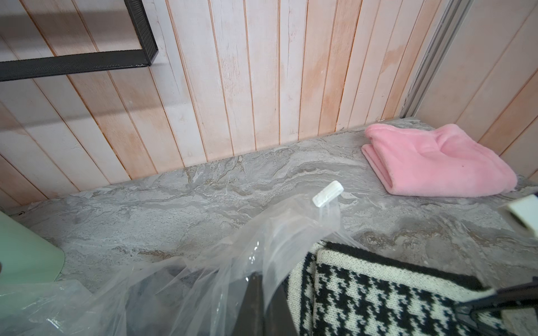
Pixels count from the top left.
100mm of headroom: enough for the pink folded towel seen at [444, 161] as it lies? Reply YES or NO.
YES

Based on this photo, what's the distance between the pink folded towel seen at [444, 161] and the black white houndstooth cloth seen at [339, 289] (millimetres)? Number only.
390

